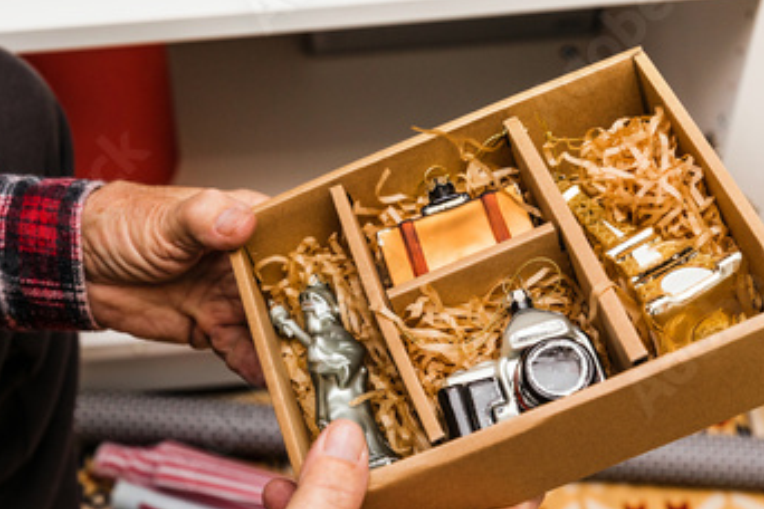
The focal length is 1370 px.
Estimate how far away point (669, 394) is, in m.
0.580
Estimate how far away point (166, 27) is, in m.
0.812
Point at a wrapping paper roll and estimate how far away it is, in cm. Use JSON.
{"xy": [640, 472], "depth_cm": 96.7}
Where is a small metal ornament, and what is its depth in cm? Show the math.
Location: (333, 365)
Opposite edges: (300, 293), (380, 465)
Size in the image = sqrt((380 - 300)^2 + (465 - 293)^2) = 190 px
Actual size ≈ 9.1 cm
Distance = focal length * actual size / size in the image = 1370 * 9.1 / 190 = 65.6 cm
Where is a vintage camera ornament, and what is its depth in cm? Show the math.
Location: (521, 371)
Opposite edges: (445, 418), (581, 331)
Size in the image = sqrt((581 - 445)^2 + (418 - 331)^2) = 161 px
Actual size ≈ 7.2 cm
Distance = focal length * actual size / size in the image = 1370 * 7.2 / 161 = 61.3 cm
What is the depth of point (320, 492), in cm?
57.5
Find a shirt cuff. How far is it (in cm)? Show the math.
Location: (34, 255)
Opposite edges: (32, 177), (34, 329)
Size in the image = sqrt((34 - 32)^2 + (329 - 177)^2) = 152 px
Actual size ≈ 7.6 cm
Distance = focal length * actual size / size in the image = 1370 * 7.6 / 152 = 68.5 cm
